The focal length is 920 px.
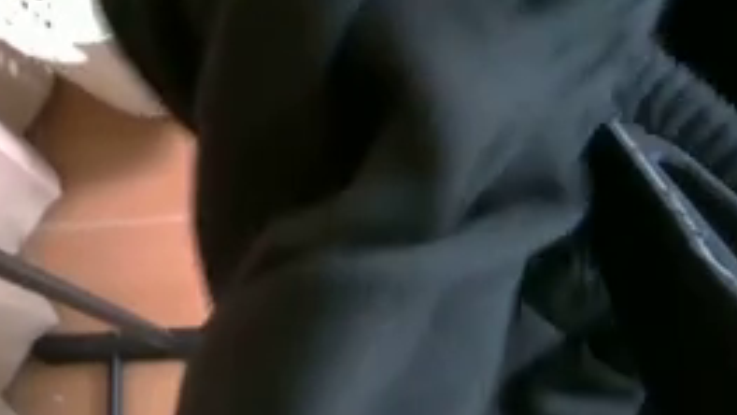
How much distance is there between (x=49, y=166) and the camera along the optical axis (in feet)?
4.136

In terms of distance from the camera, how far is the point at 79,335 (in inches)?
47.44

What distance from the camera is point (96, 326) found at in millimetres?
1213

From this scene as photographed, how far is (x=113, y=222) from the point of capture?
1265 mm

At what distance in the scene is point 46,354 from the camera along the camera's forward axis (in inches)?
47.23

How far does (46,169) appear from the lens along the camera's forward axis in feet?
4.058

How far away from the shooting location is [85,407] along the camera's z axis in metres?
1.185

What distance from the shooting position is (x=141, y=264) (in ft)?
4.073

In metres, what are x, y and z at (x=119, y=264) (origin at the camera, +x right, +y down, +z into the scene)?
(-0.349, 0.081, 1.244)

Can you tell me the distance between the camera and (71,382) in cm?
119.7
